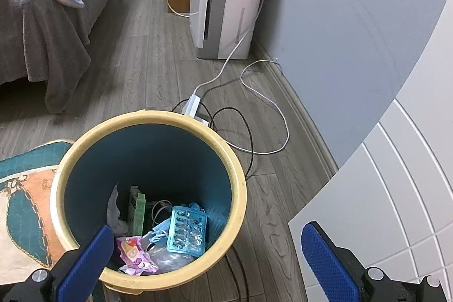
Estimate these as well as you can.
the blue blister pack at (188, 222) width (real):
0.067 m
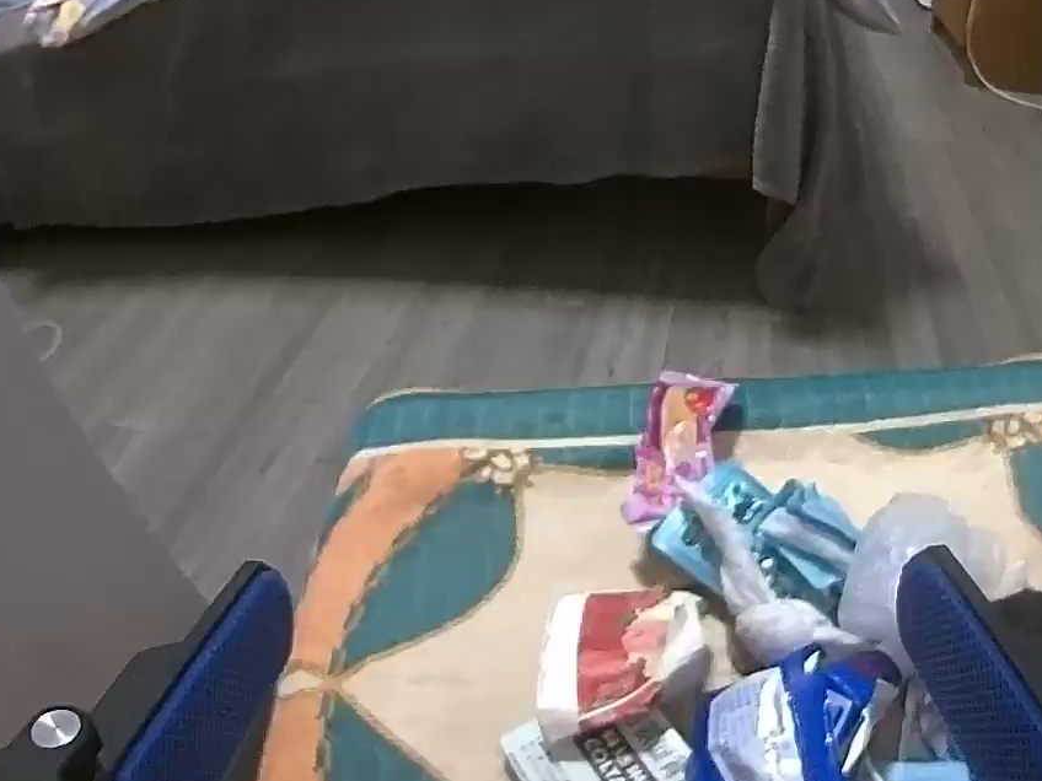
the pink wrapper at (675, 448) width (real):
0.043 m
